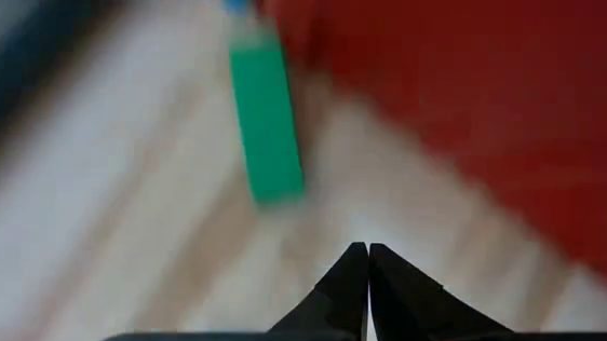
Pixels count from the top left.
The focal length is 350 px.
Not the length, the width: how wide is the green block?
Answer: 2.9 cm
Tell me how long the green block is, end to end.
Answer: 8.8 cm
